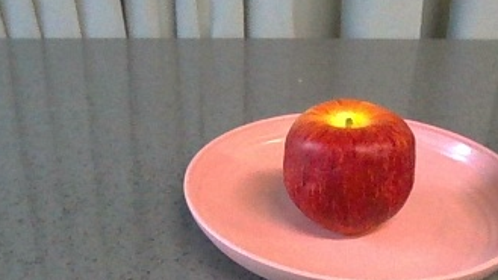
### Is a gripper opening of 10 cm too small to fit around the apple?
No

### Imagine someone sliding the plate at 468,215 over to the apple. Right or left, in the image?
left

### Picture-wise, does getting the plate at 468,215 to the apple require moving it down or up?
up

